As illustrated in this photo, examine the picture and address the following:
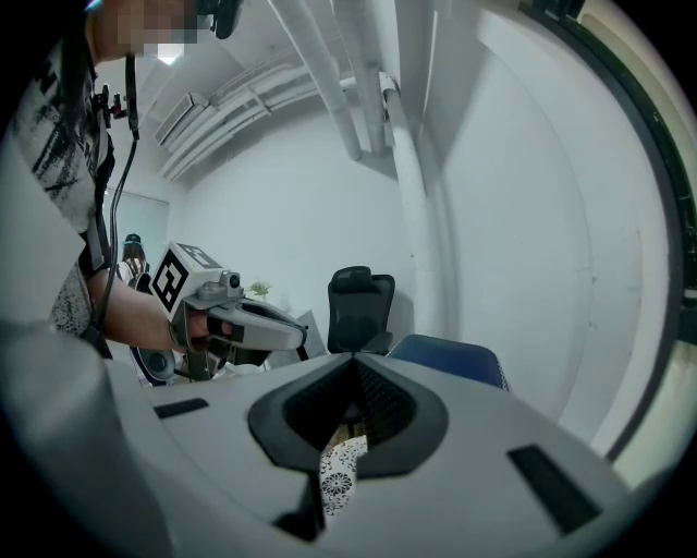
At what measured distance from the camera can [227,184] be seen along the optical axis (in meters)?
1.685

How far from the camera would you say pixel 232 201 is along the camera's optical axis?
5.428 ft

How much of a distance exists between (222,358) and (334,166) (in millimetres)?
1607

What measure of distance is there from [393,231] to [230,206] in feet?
6.318

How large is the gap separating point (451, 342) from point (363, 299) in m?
0.752

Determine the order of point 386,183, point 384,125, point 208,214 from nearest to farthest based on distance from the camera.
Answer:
1. point 384,125
2. point 386,183
3. point 208,214

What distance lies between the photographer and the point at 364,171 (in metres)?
1.279

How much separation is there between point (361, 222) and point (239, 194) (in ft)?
5.080

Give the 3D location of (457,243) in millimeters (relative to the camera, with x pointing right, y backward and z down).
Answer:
(539, -739, -157)

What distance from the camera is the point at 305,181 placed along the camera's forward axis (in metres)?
1.411

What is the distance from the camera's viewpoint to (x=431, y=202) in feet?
2.998

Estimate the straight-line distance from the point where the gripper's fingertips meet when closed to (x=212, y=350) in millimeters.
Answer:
173

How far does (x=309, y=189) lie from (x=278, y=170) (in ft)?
1.628

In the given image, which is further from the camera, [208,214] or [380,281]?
[208,214]

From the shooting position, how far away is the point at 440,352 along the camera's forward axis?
400 millimetres

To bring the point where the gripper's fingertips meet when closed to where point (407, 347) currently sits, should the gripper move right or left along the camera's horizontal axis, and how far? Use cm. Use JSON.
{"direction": "right", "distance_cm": 18.7}

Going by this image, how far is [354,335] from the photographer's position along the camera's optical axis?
1.096 m

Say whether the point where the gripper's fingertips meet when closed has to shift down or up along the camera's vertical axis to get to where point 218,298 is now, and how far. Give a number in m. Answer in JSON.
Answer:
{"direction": "up", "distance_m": 0.026}

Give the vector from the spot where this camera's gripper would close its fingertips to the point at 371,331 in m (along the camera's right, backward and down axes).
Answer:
(0.143, -0.933, 0.323)

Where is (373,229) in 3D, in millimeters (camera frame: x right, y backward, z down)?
(175, -1288, -364)

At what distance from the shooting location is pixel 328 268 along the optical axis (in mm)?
1384

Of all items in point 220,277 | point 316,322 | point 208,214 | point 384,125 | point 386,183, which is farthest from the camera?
point 208,214

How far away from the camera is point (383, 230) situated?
1268 mm

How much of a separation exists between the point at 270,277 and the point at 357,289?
36.83 inches

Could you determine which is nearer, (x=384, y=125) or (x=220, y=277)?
(x=220, y=277)

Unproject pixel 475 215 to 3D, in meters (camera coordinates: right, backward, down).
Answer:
(0.481, -0.529, -0.230)

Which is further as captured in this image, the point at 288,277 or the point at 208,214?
the point at 208,214
